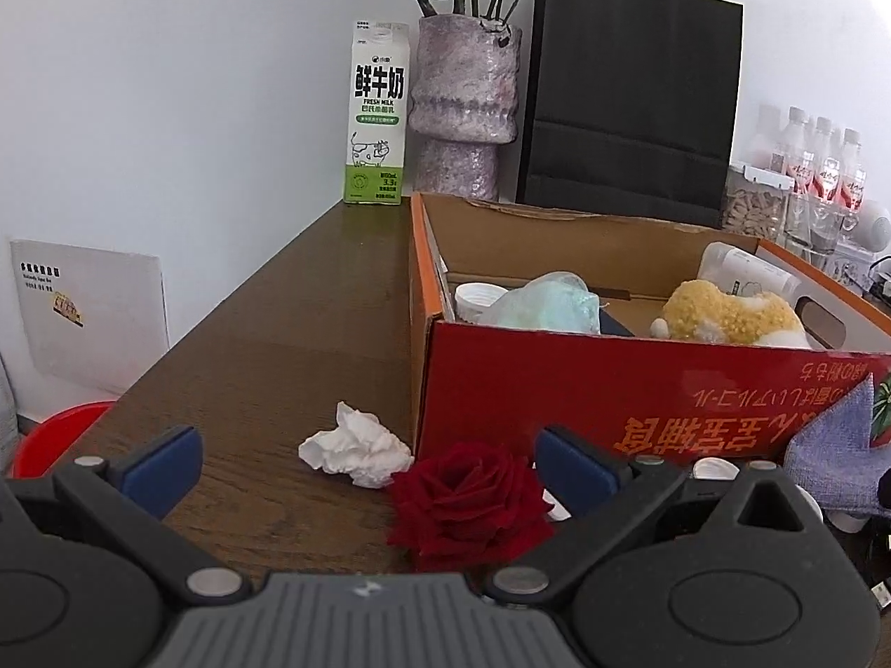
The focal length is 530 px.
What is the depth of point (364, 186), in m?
0.643
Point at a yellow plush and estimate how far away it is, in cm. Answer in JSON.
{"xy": [703, 313], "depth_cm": 27.5}
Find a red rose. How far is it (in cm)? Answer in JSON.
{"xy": [469, 506], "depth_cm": 15.8}
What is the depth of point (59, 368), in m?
1.050
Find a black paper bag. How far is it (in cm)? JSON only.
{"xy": [633, 66], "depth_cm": 51.1}
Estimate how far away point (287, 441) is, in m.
0.230
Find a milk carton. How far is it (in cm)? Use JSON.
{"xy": [379, 57], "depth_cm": 58.3}
